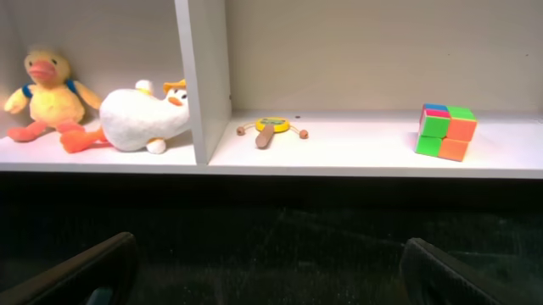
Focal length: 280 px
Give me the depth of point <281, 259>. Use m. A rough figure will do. about 0.31 metres
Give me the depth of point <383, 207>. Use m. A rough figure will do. about 0.39 metres
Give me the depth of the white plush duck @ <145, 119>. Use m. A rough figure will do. about 0.34 metres
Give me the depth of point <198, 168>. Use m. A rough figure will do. about 0.32 metres
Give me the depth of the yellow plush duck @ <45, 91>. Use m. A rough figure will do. about 0.38 metres
